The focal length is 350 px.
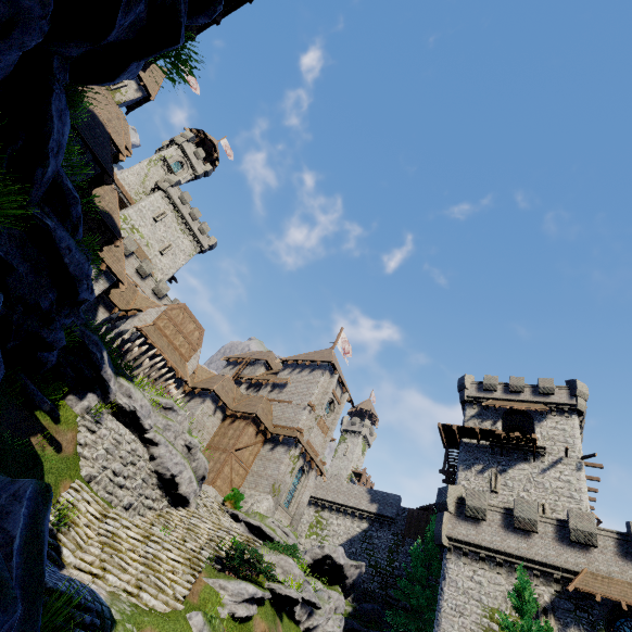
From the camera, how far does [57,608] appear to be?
6.10 metres

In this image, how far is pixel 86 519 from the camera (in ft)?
38.1

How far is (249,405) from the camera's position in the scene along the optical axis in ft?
106

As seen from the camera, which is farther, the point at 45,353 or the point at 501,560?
the point at 501,560

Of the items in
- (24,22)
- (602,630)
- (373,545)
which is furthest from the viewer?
(373,545)

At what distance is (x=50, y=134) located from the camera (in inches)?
263

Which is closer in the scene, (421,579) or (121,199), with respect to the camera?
(421,579)

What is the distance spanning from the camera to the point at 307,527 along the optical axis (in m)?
40.8

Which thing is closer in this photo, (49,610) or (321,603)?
(49,610)

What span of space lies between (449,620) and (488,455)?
15.1m

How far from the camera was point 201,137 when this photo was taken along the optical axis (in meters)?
60.6

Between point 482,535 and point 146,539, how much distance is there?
20.8m

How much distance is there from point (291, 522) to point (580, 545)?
2075 cm

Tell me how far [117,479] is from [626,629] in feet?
89.1

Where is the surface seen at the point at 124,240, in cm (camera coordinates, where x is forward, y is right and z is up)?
(3931, -2112, 824)

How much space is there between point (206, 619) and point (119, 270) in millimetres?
21047

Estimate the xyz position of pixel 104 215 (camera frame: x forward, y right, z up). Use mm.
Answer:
(20518, -12102, 5718)

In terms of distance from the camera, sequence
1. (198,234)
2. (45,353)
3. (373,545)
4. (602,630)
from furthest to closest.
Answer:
(198,234)
(373,545)
(602,630)
(45,353)

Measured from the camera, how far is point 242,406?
32.2m

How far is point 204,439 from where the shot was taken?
1172 inches

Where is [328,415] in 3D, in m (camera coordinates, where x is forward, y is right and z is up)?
(36.02, 1.35, -10.47)

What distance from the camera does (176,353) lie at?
27.7 metres

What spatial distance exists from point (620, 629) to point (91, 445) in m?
28.3
